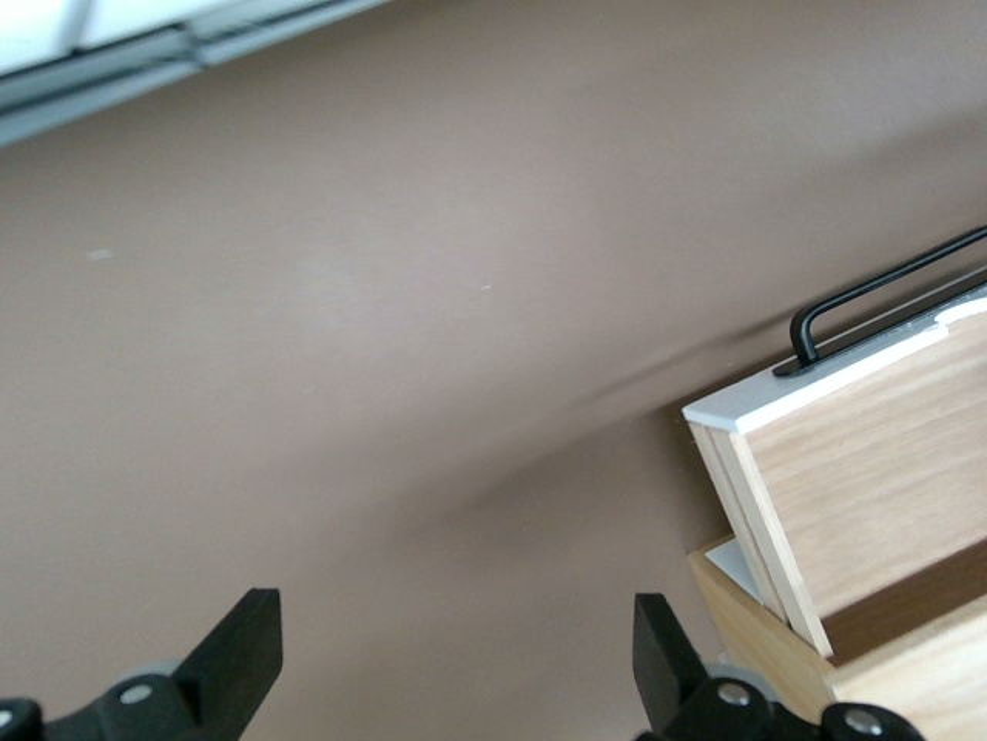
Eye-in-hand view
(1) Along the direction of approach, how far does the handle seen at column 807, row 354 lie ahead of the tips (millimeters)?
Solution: Projected onto the approach axis, the distance from the fingertips to the handle seen at column 807, row 354 comes to 308 millimeters.
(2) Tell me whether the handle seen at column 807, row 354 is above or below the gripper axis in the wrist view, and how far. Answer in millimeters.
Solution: In the wrist view, the vertical jog that puts the tool tip in line with the handle seen at column 807, row 354 is 53 millimeters up.
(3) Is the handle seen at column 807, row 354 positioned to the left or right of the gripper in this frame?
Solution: To grasp the handle seen at column 807, row 354, the jaws have to slide right.
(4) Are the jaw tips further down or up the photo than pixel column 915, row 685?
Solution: In the photo, the jaw tips appear further up.
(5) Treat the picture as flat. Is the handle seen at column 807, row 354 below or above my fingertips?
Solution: The handle seen at column 807, row 354 appears above the fingertips in the picture.
